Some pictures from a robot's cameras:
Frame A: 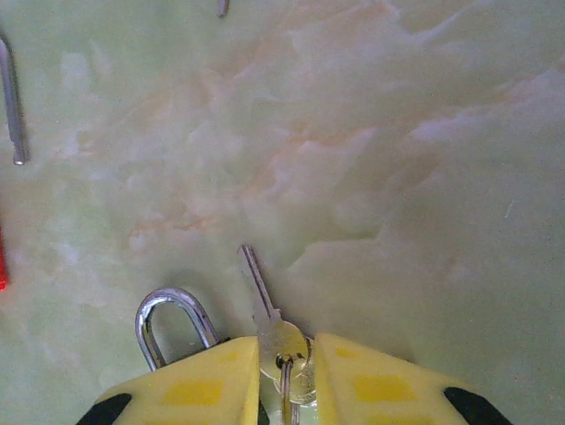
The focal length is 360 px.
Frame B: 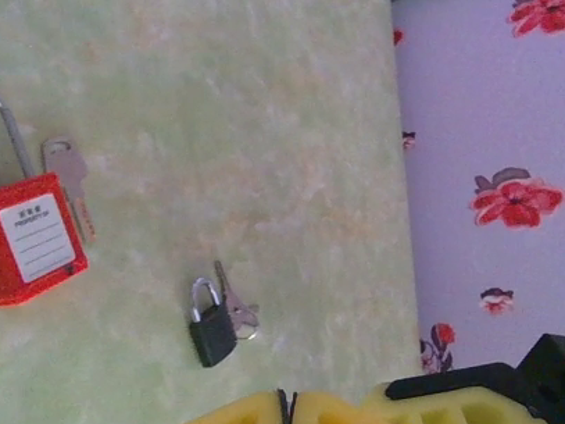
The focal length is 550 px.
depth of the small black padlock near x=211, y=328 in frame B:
0.33 meters.
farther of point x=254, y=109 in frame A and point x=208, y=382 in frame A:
Point x=254, y=109 in frame A.
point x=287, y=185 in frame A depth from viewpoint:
0.10 meters.
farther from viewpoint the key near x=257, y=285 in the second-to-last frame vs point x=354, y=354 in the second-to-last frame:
The key near x=257, y=285 in the second-to-last frame.
